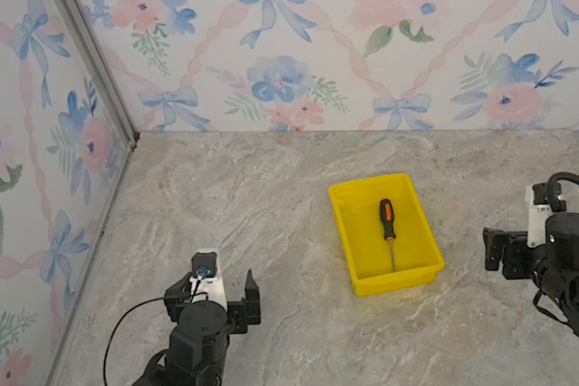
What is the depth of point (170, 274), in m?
0.99
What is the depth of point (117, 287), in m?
0.97
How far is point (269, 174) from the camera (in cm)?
115.0
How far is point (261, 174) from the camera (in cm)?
115.0
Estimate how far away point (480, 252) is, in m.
1.02
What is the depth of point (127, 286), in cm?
96.9
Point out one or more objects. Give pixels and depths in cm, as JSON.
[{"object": "orange black handled screwdriver", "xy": [388, 214], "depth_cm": 103.8}, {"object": "yellow plastic bin", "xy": [374, 262], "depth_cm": 99.3}]
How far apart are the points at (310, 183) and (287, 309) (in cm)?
31.2
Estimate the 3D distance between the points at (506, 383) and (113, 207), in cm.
92.8
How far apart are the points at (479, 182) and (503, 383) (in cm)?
45.5
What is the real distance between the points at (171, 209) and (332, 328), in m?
0.45
